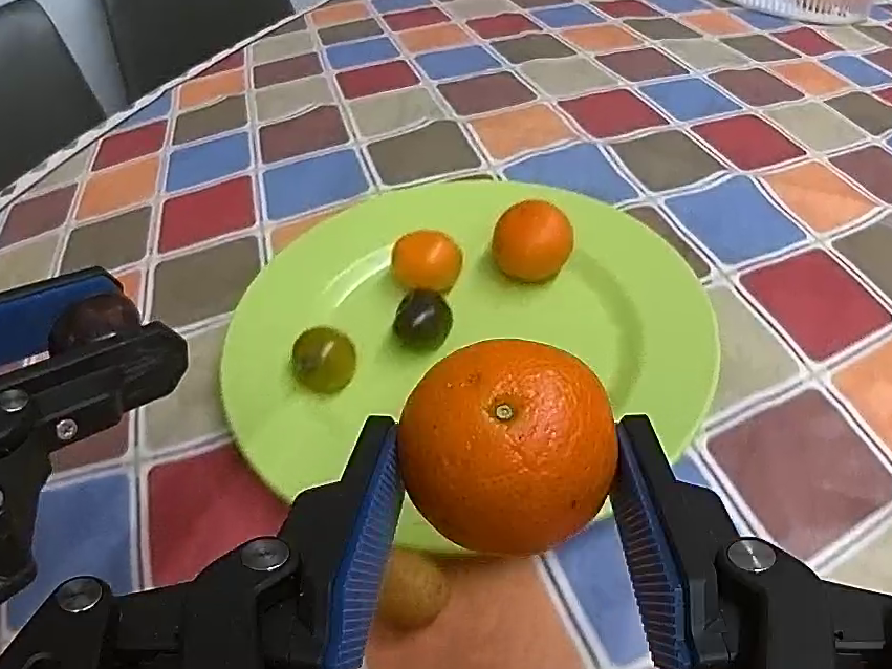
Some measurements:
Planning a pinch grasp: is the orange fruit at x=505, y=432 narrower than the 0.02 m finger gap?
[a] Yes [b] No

[b]

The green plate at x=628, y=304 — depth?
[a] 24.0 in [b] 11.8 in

[b]

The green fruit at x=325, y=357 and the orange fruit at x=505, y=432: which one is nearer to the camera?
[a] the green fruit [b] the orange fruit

[b]

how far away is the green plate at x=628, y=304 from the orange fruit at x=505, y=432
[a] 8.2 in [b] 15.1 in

[a]

